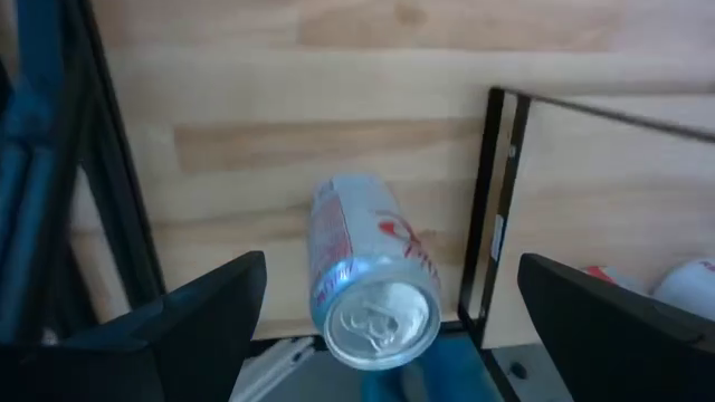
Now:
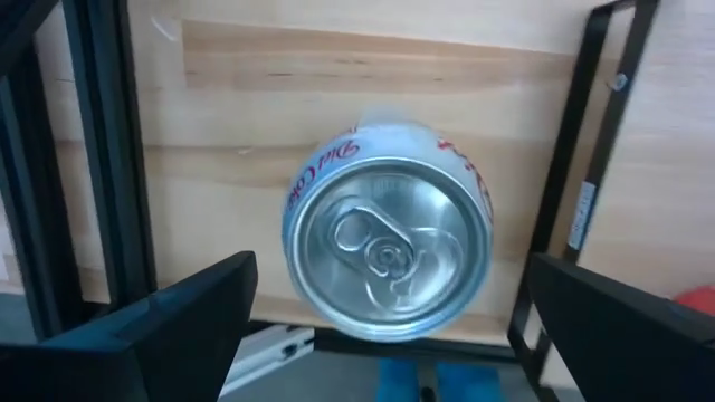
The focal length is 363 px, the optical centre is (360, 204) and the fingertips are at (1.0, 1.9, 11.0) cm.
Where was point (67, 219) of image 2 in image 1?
[87, 289]
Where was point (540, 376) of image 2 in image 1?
[482, 340]
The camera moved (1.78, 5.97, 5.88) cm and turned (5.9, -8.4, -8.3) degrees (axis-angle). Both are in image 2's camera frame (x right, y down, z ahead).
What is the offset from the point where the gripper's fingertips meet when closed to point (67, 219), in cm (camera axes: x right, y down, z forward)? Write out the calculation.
In image 1: (87, 289)
Lens distortion: small
Without the rotation = (87, 289) rotated by (-5.9, 8.4, 8.3) degrees = (147, 285)
Shift in x = 147 - 67 = 80 px
Pixels from centre = 147 - 360 = -213 px
Depth = (focal length * move right - pixels from centre * move ahead) / shift = (363 * 1.78 - (-213) * 5.88) / 80 = (646.14 - (-1252.44)) / 80 = 1898.58 / 80 = 23.7 cm
Right of the camera ≈ -19.4 cm
Down from the camera ≈ 1.0 cm
From the fingertips = (right, down, depth) - fingertips = (-19.4, 1.0, 23.7) - (1.0, 1.9, 11.0) = (-20.4, -0.9, 12.7) cm
Is that point where the fingertips would close? no
